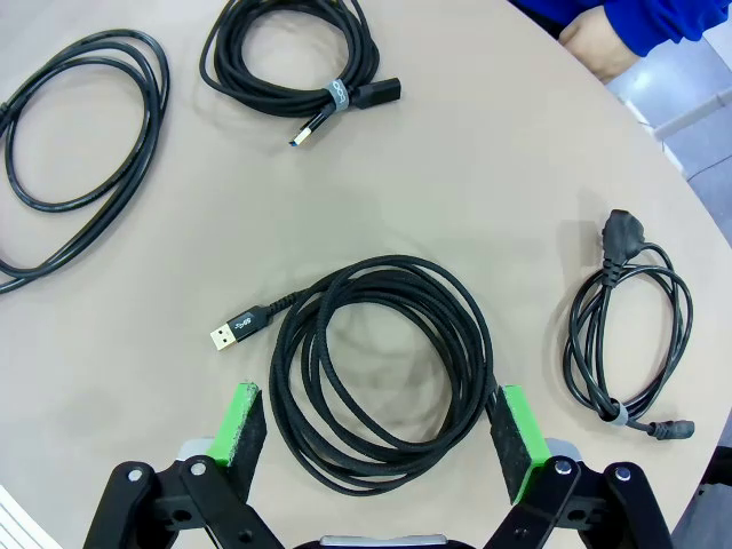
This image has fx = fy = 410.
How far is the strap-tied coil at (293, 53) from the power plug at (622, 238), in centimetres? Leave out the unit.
27.8
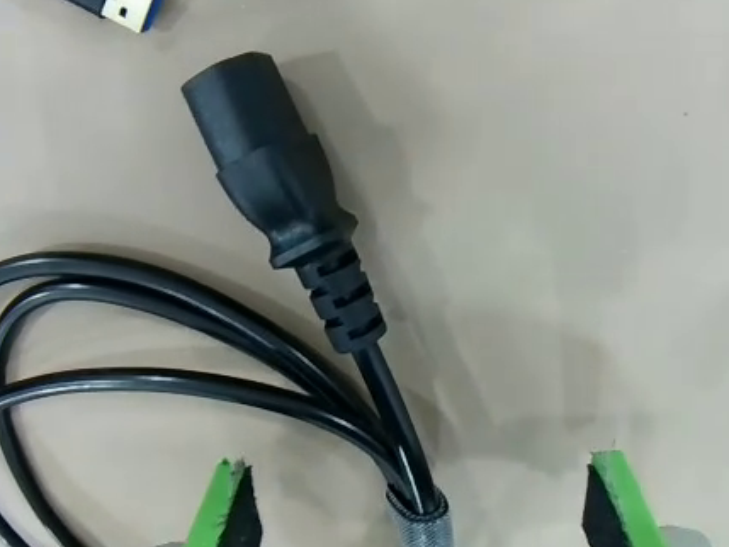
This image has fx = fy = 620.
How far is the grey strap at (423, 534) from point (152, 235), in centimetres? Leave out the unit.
9.6
